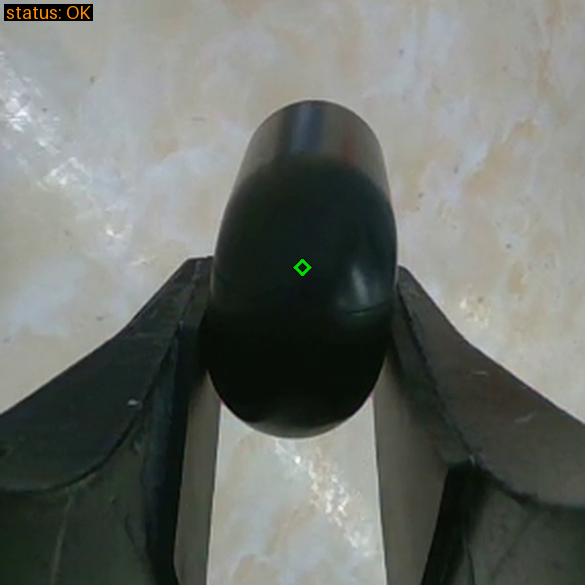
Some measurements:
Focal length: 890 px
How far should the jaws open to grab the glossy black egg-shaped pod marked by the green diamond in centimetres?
2.3
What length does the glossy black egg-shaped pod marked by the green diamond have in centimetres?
5.0
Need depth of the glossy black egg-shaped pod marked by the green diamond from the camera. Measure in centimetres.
10.6
